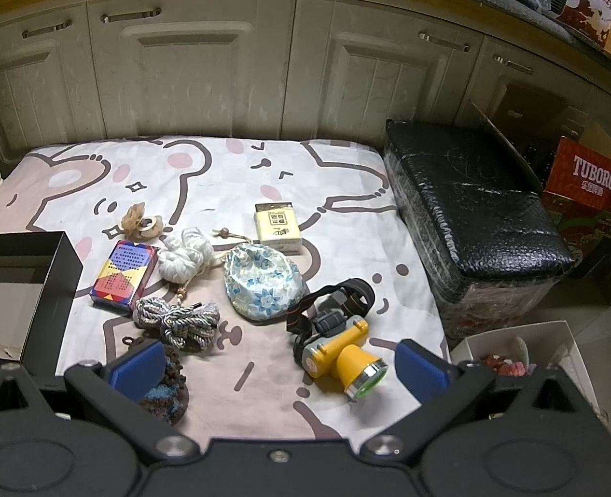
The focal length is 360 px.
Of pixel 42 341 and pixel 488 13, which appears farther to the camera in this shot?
pixel 488 13

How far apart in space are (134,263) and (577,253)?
2.805ft

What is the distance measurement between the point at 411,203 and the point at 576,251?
1.512 ft

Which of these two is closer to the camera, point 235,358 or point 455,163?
point 235,358

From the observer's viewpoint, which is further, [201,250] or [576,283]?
[576,283]

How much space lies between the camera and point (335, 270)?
0.469 meters

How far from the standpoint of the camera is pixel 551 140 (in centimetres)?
67.5

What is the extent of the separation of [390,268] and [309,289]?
0.403 feet

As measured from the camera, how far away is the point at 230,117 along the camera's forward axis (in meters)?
0.618

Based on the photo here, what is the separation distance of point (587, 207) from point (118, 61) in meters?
0.901

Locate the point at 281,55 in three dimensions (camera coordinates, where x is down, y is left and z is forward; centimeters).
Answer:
(-31.9, 3.5, 53.8)

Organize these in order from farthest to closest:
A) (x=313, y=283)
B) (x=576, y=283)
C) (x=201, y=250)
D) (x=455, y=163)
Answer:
(x=576, y=283), (x=455, y=163), (x=313, y=283), (x=201, y=250)

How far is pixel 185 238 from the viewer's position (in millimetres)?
404

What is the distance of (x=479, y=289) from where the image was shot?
430 millimetres

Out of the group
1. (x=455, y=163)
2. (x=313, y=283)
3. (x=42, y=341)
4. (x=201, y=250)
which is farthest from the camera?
(x=455, y=163)

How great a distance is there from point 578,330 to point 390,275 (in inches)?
22.44

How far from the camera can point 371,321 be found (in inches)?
16.76

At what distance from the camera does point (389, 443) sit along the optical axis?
0.057m

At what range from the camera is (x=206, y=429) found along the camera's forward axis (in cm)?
31.1

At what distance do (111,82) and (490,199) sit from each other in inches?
26.09

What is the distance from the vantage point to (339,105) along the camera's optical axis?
619 mm

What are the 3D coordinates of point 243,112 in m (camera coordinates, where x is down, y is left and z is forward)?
(-0.246, 0.110, 0.615)

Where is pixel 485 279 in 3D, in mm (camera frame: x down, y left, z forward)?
(38, -228, 418)
